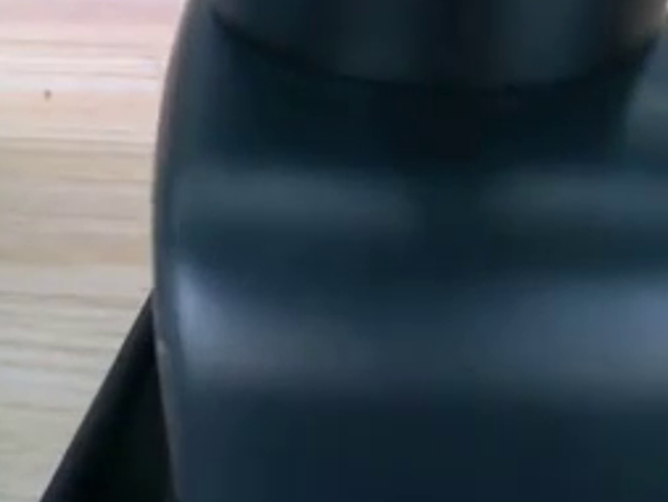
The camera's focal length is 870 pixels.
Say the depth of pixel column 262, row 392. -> 5.1 cm
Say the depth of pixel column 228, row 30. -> 6.1 cm
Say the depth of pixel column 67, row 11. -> 34.5 cm
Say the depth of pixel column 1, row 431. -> 17.4 cm
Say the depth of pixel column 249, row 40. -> 6.0 cm
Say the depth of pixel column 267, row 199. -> 5.1 cm
